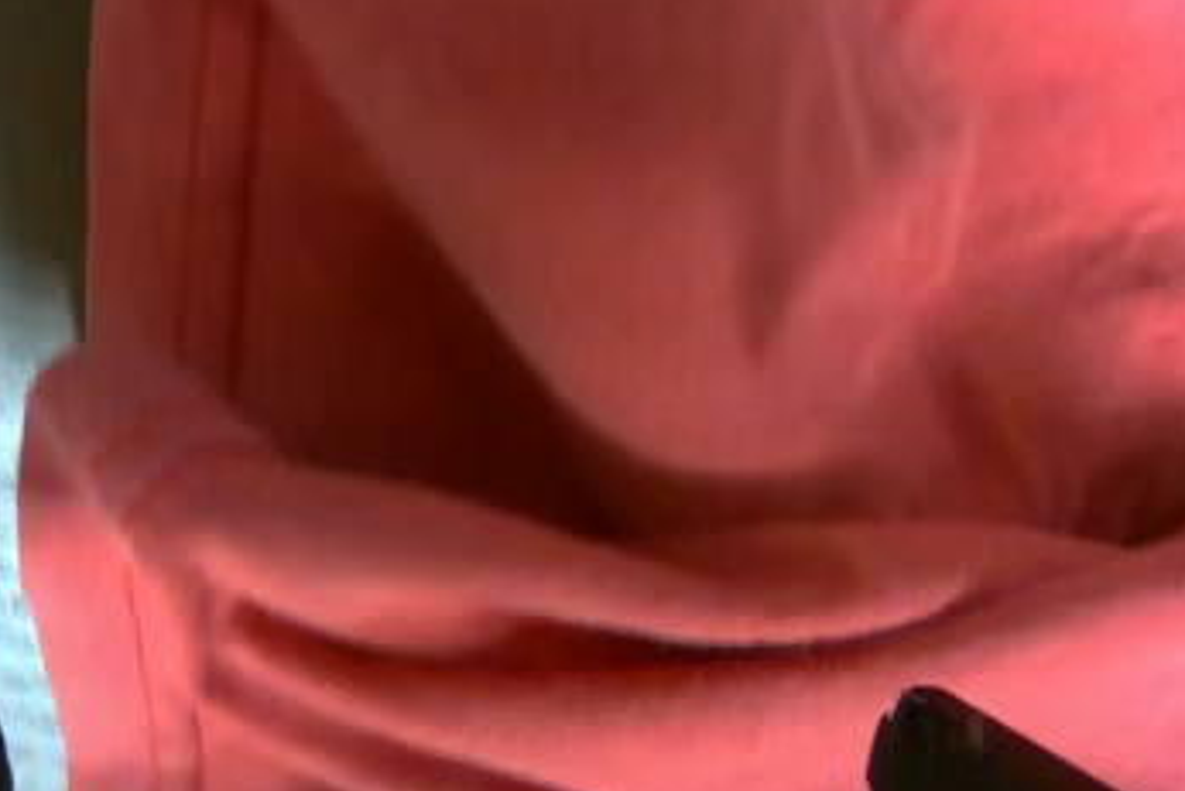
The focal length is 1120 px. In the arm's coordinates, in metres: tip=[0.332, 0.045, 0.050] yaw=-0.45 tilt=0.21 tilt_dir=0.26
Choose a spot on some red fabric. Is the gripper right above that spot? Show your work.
Red fabric: at (813, 299)
Where the gripper would land: (372, 489)
Gap right in the picture ≈ 0.058 m
Gap up in the picture ≈ 0.024 m
Picture right, in the arm's axes = (cos(yaw), sin(yaw)) = (cos(-0.45), sin(-0.45)) = (0.900, -0.435)
Picture up, in the arm's axes = (-sin(yaw), cos(yaw)) = (0.435, 0.900)
Move = gap right * picture right + gap up * picture up = 0.058 * (0.900, -0.435) + 0.024 * (0.435, 0.900) = (0.063, -0.004) m
New position = tip + move = (0.332, 0.045) + (0.063, -0.004) = (0.395, 0.041) m
Distance to move = sqrt(0.063^2 + (-0.004)^2) = 0.063 m
Lined up (within 0.02 m)? 0.063 >= 0.02, so no
